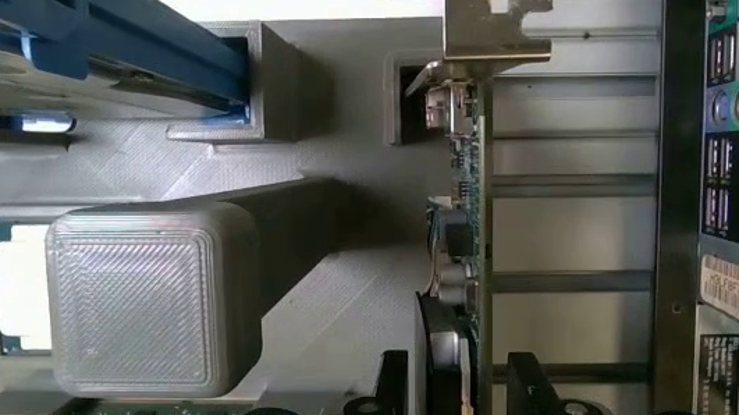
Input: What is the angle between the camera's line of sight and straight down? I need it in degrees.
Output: around 6 degrees
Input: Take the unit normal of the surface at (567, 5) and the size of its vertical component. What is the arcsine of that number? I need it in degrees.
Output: around 90 degrees
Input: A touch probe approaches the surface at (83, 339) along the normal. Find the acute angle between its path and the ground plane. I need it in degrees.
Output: around 82 degrees
